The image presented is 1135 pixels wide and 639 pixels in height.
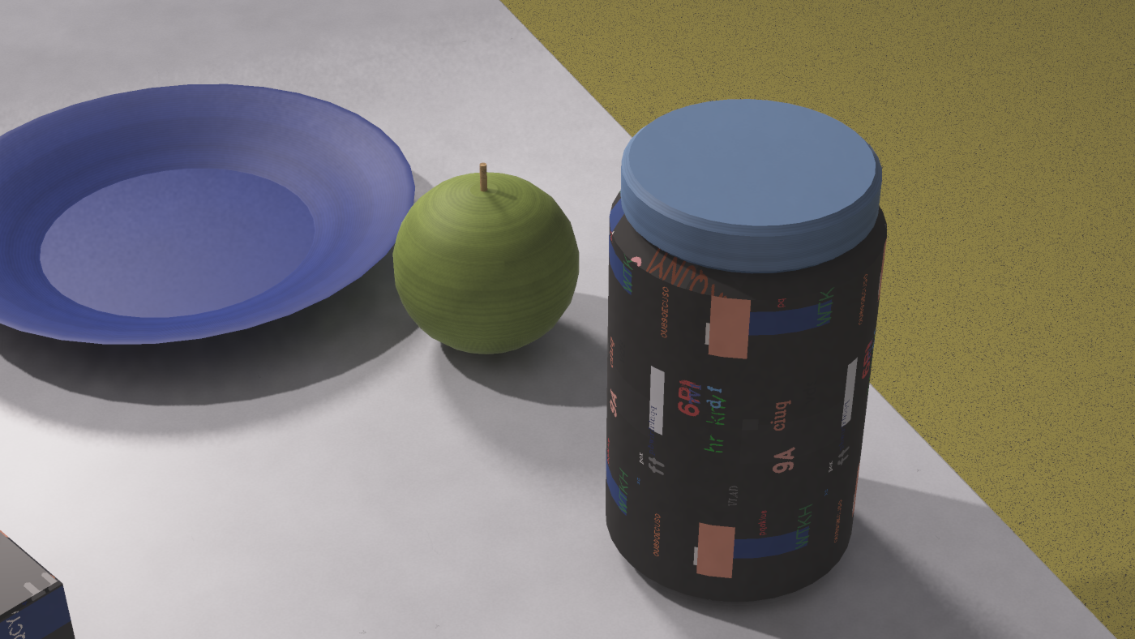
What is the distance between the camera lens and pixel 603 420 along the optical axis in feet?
2.057

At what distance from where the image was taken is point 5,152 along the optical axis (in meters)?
0.736

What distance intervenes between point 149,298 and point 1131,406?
1.318m

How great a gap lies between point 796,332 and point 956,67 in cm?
194.2

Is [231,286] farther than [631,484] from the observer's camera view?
Yes

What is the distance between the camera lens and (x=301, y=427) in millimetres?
624

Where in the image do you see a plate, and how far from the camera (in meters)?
(190,212), 0.728 meters

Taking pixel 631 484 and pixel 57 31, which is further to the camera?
pixel 57 31

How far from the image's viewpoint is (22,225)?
28.07 inches

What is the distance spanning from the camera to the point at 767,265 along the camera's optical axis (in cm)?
48.0

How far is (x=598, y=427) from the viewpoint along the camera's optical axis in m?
0.624

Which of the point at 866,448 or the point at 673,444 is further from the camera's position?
the point at 866,448

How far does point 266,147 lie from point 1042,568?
0.363m

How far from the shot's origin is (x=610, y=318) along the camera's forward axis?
1.726 ft

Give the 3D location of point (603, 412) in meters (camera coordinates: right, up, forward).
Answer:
(0.012, -0.032, 0.631)

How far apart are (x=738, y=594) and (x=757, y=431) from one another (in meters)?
0.063

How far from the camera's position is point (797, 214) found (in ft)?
1.574

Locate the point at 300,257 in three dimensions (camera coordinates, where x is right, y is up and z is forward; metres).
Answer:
(-0.102, 0.024, 0.701)
